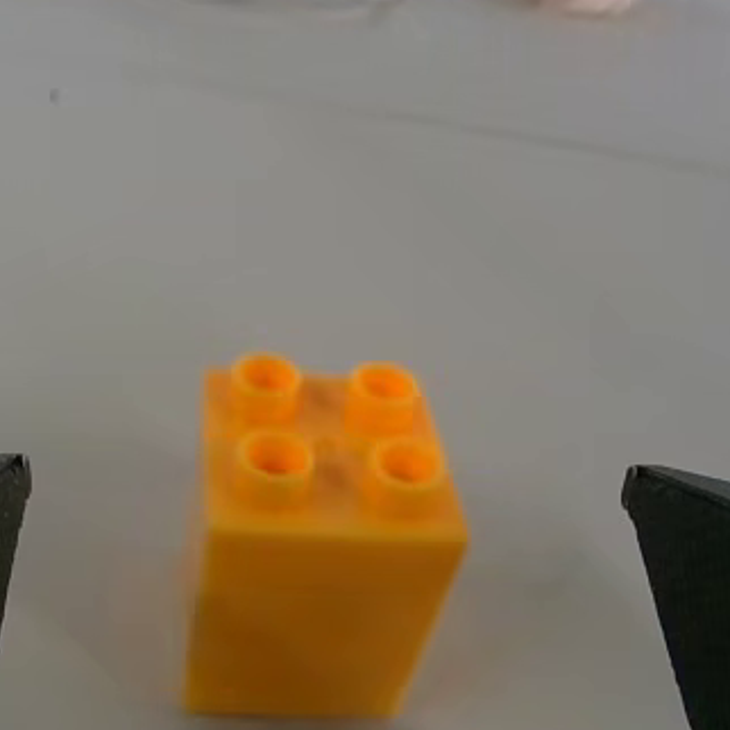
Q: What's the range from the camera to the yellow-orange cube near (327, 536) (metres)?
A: ~0.104 m
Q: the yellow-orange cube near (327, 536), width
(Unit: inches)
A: ~1.2 in
